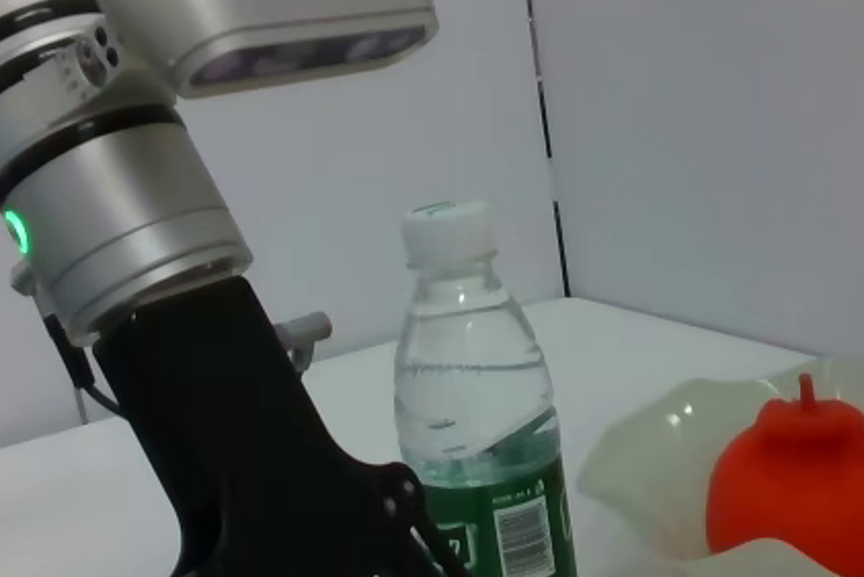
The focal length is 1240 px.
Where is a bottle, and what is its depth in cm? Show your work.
Pixel: (481, 448)
Edges: (403, 458), (559, 431)
Size in the image = √((559 - 403)² + (458 - 431)²) = 158 px
Real size ≈ 5.8 cm
Distance = focal length · real size / size in the image = 1240 · 5.8 / 158 = 45.5 cm
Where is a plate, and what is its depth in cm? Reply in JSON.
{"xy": [702, 479], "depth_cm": 55.5}
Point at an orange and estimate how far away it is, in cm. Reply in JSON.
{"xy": [819, 491], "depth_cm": 48.0}
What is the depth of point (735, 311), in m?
0.854
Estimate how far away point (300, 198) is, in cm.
93.3
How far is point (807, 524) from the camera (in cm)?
47.6
